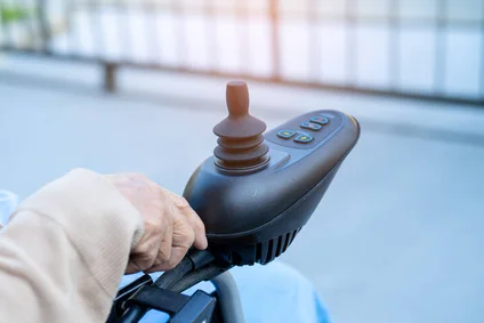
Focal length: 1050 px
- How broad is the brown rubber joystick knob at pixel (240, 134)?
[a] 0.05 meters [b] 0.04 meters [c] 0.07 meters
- b
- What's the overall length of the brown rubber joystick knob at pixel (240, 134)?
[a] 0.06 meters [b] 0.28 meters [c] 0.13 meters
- a
